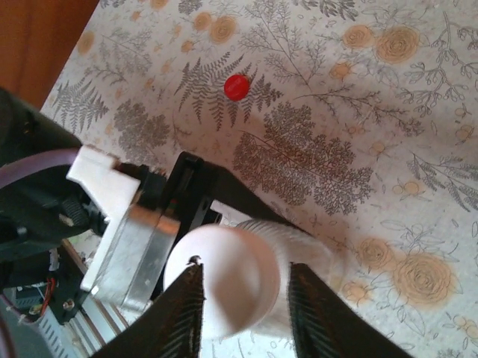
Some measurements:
- What forward distance along the tool axis separates the fingertips from the small round white plastic cap located at (241, 268)? Use centimetres.
- 0.6 centimeters
- How much left-right adjustment before the fingers are lined up with the small round red plastic cap located at (236, 86)? Use centimetres.
- left: 0.8 centimeters
- Give me the range from the camera to the small round red plastic cap located at (236, 86). Use centimetres.
- 34.4 centimeters
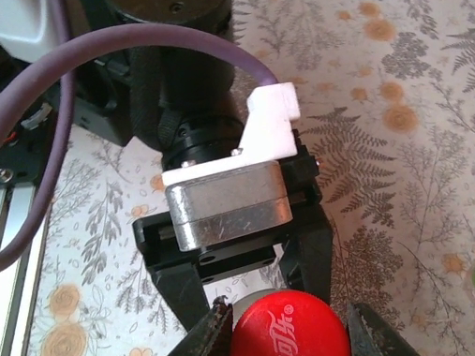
- Give me the range from the camera to the red cap. Use centimetres.
- 8.6 centimeters
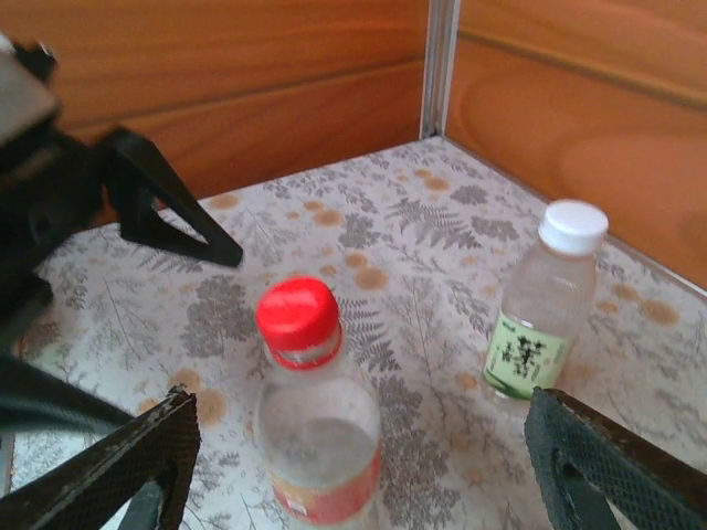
- Give me the range from the camera to the white cap located at (572, 229). Use centimetres.
- 27.0 centimeters
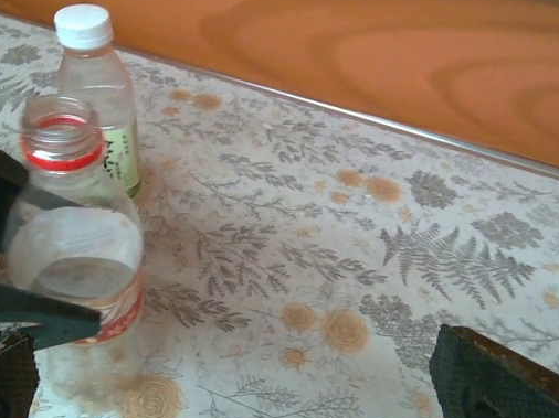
- Give me the range from the camera to the short bottle located at (74, 245). Use centimetres.
- 20.0 centimeters
